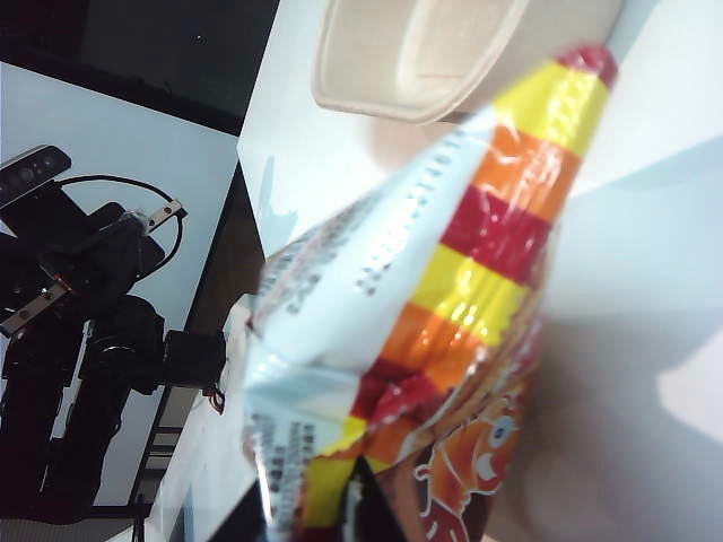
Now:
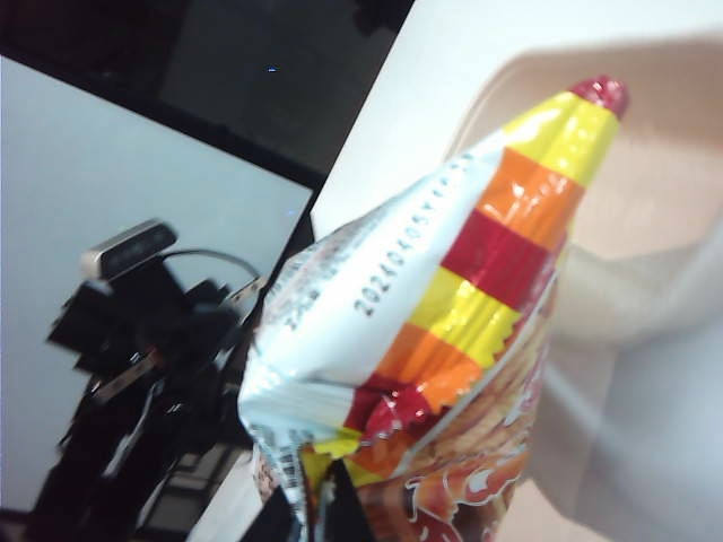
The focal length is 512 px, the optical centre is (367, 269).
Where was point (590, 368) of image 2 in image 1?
hidden
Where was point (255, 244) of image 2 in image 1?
[194, 202]
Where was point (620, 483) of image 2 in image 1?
hidden
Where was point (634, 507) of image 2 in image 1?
hidden
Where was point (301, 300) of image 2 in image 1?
moved
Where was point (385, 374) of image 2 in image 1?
moved
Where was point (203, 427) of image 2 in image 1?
[142, 368]
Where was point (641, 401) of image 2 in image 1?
hidden
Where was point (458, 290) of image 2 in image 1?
moved
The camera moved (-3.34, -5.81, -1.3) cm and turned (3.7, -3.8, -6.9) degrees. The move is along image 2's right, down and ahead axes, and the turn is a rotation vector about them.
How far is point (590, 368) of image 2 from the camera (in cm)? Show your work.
In image 1: hidden, so can't triangulate
Depth ≈ 22.9 cm
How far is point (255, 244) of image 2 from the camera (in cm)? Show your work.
In image 1: (194, 202)
Lens distortion: small
With the camera's turn undone = (194, 202) rotated by (-3.7, 3.8, 6.9) degrees = (239, 219)
Disparity in y = 219 − 244 = -25 px
Pixels from centre = 219 − 269 = -50 px
Depth = (focal length × move down − pixels from centre × move ahead) / disparity = (512 × (-5.81) − (-50) × (-1.3)) / (-25) = (-2974.72 − 65) / (-25) = -3039.72 / (-25) = 121.6 cm
